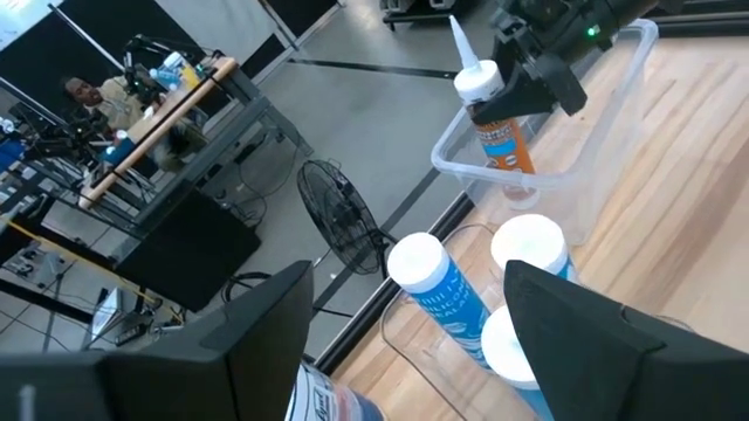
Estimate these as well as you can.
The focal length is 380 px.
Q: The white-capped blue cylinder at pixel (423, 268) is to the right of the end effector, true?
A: yes
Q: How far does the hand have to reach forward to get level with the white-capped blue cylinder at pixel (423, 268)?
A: around 162 mm
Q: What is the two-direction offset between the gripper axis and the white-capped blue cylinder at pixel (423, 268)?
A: right 24 mm / down 82 mm
